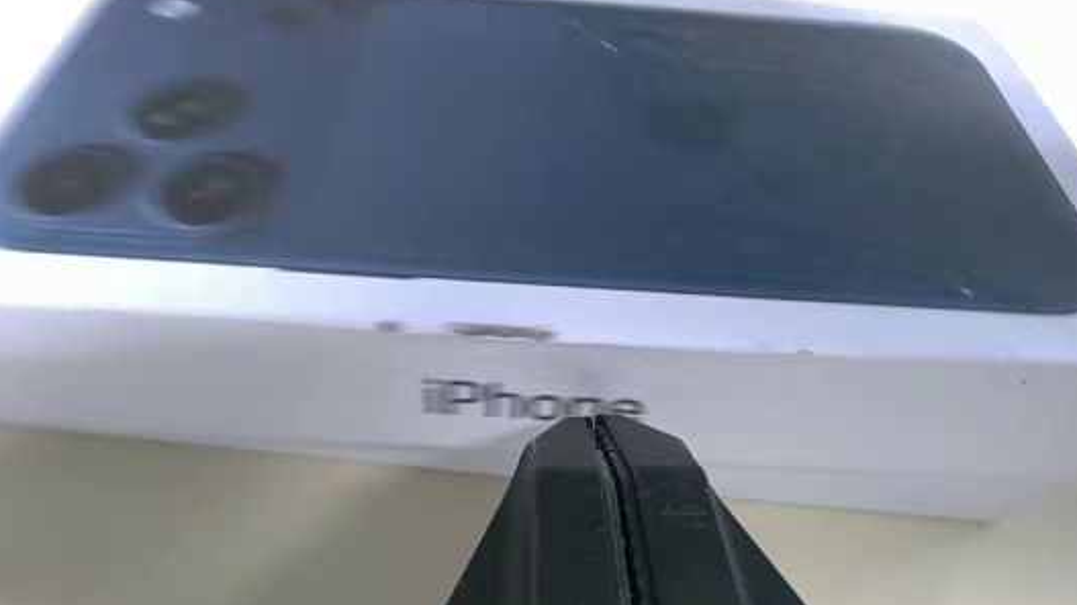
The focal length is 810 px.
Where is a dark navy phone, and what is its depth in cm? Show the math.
Position in the image: (225, 154)
Edges: (22, 110), (1048, 169)
Apparent size = √((1048 - 22)² + (169 - 110)²) = 1028 px
True size ≈ 15.1 cm
Distance = focal length · true size / apparent size = 810 · 15.1 / 1028 = 11.9 cm
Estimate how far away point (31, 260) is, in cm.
9.6
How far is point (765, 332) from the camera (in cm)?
9.2
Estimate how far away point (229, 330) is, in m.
0.093
